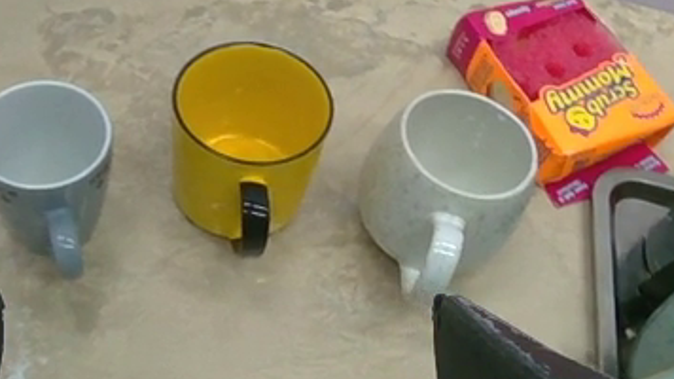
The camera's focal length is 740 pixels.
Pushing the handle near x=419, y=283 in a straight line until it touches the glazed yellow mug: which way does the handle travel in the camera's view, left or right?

Left

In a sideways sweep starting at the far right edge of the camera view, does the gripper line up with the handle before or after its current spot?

Before

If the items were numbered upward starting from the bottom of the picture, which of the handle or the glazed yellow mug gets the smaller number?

The handle

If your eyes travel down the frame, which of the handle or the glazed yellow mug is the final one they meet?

The handle

